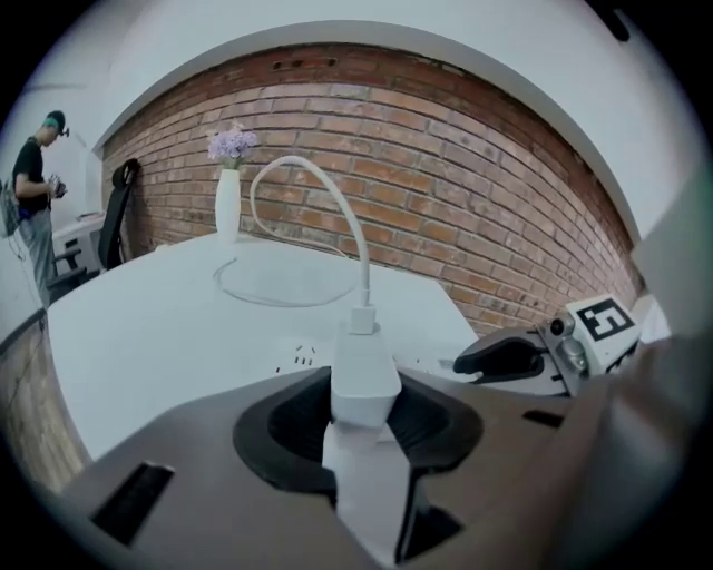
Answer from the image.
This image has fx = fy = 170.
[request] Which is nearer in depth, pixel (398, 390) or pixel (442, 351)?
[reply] pixel (398, 390)
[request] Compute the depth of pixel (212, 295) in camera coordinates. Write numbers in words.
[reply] nine inches
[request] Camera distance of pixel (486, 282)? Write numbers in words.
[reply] twenty-one inches
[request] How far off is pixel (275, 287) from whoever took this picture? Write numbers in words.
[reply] twelve inches
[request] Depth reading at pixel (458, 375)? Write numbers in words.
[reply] six inches
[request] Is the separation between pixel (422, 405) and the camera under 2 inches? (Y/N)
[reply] N
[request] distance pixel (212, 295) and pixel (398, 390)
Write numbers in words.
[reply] twelve inches
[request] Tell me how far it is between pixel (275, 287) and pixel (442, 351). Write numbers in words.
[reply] twelve inches
